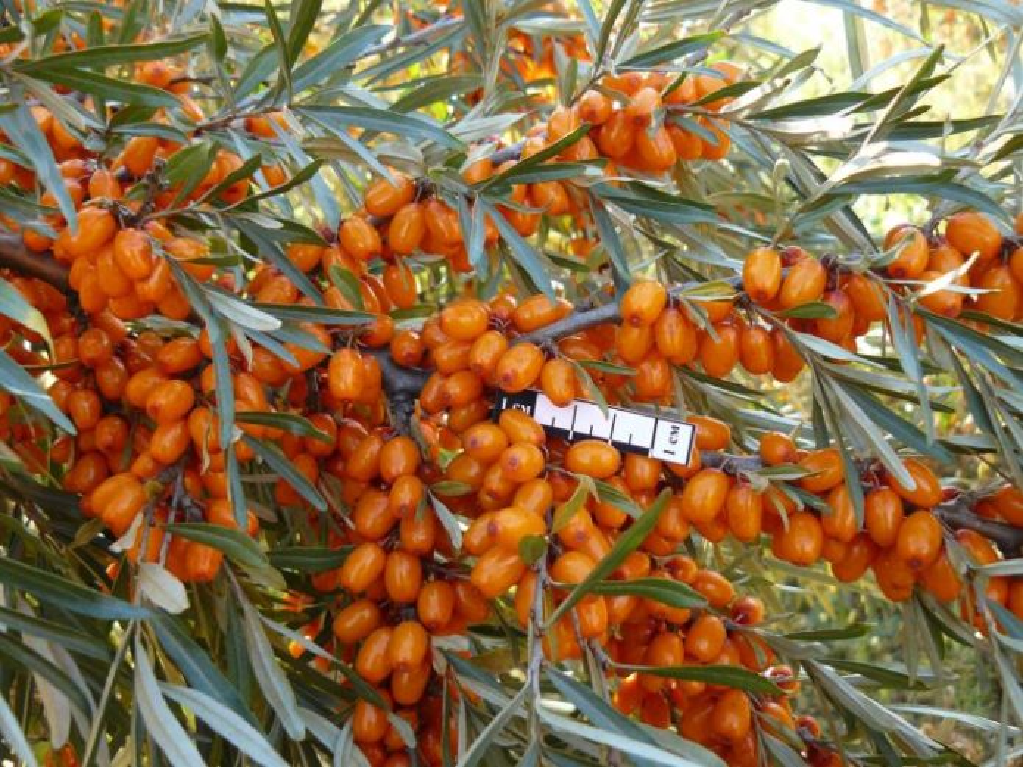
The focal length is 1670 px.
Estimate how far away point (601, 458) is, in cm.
40.9
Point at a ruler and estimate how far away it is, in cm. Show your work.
Position in the image: (607, 426)
Endpoints: (496, 401), (694, 445)
Apparent span = √((694 − 496)² + (445 − 401)²) = 203 px
Physical span ≈ 5.1 cm
Distance = focal length × physical span / apparent span = 1670 × 5.1 / 203 = 42.0 cm
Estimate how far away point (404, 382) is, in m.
0.442
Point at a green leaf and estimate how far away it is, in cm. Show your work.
Position in the image: (115, 55)
Endpoints: (18, 68), (205, 41)
Apparent span = √((205 − 18)² + (68 − 41)²) = 189 px
Physical span ≈ 4.3 cm
Distance = focal length × physical span / apparent span = 1670 × 4.3 / 189 = 38.0 cm
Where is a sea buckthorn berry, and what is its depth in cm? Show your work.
Position in the image: (374, 655)
Endpoints: (370, 682), (381, 626)
Apparent span = √((381 − 370)² + (682 − 626)²) = 57 px
Physical span ≈ 1.4 cm
Distance = focal length × physical span / apparent span = 1670 × 1.4 / 57 = 41.0 cm
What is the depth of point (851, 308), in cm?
41.2
